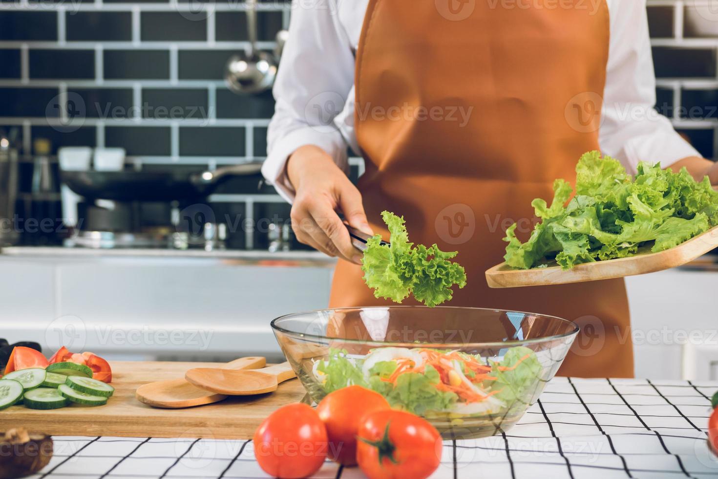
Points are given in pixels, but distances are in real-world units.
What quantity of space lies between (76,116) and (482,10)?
5.68 feet

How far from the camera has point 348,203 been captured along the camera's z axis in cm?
99

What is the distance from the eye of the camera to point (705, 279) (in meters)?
1.62

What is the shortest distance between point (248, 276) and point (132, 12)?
117cm

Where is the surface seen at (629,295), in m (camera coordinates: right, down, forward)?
(0.67, 0.14, 1.64)

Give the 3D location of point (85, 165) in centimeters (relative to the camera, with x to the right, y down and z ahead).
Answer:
(-93, -25, 226)

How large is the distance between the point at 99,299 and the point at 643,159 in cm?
131

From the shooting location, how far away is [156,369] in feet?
3.05

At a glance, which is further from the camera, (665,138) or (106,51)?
(106,51)

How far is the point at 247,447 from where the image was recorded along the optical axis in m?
0.65

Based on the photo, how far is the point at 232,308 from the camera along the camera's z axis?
1671mm

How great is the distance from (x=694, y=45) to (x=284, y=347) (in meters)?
1.99

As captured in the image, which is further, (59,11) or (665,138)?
(59,11)

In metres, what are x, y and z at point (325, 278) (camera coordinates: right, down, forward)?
(-0.08, 0.10, 1.68)

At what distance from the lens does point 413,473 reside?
0.52 metres

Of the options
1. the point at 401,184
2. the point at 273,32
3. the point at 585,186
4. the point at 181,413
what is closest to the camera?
the point at 181,413

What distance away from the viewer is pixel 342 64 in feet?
4.02

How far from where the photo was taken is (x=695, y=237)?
0.80 metres

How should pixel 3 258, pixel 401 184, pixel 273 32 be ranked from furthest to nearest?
1. pixel 273 32
2. pixel 3 258
3. pixel 401 184

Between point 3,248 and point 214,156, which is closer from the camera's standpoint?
point 3,248

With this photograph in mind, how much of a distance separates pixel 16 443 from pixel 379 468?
11.6 inches

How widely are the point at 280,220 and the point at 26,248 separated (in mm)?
831

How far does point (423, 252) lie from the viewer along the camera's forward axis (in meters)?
0.85
